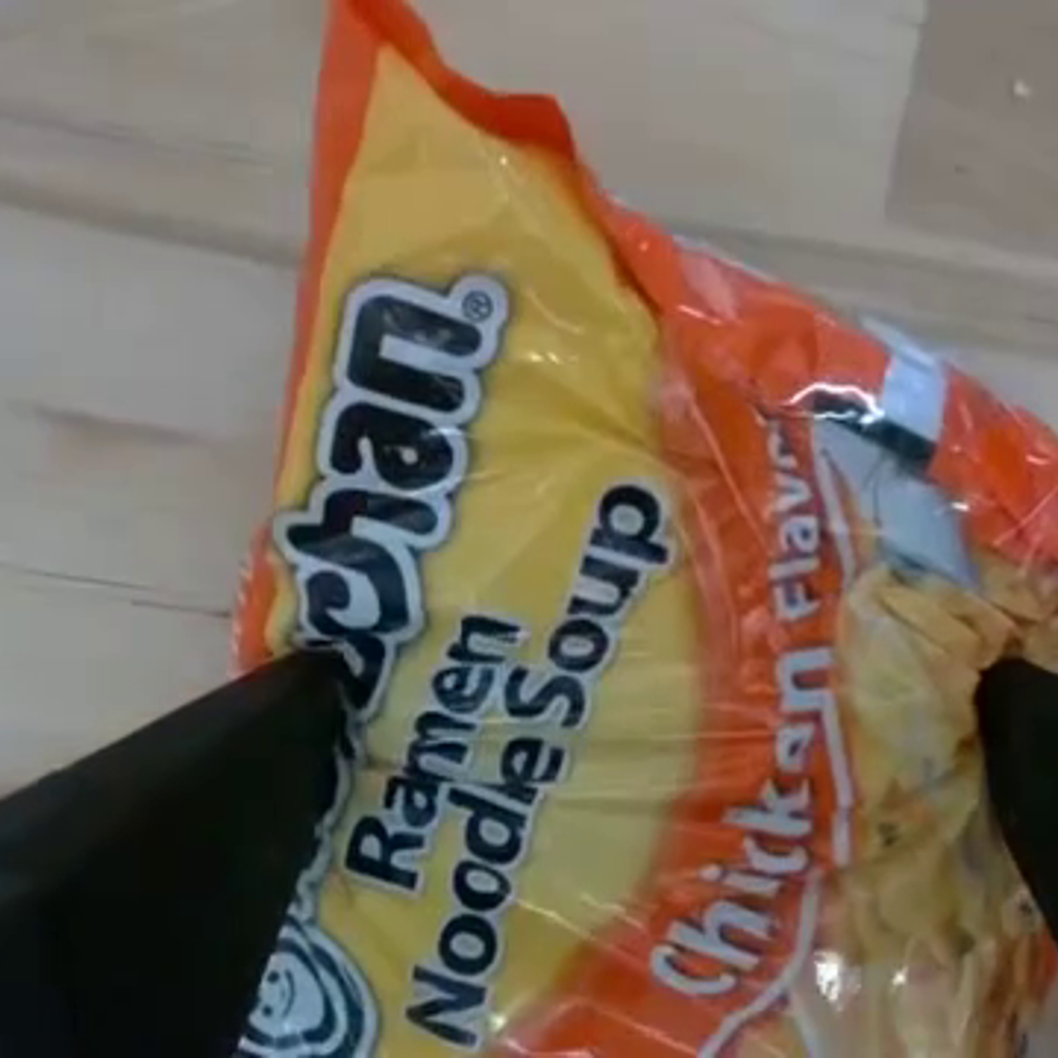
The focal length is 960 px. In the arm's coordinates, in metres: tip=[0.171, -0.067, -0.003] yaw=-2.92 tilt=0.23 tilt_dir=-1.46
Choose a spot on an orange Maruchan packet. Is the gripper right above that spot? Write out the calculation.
Orange Maruchan packet: at (674, 677)
Where the gripper would land: (662, 702)
Error right in the image: about -0.001 m
Error up in the image: about 0.006 m
Image right, in the arm's axes = (cos(yaw), sin(yaw)) = (cos(-2.92), sin(-2.92)) = (-0.976, -0.220)
Image up, in the arm's axes = (-sin(yaw), cos(yaw)) = (0.220, -0.976)
Move = error right * image right + error up * image up = -0.001 * (-0.976, -0.220) + 0.006 * (0.220, -0.976) = (0.002, -0.006) m
Target = tip + move = (0.171, -0.067) + (0.002, -0.006) = (0.173, -0.073) m
Length of the move = sqrt(0.002^2 + (-0.006)^2) = 0.006 m
Lined up (within 0.02 m)? 0.006 < 0.02, so yes
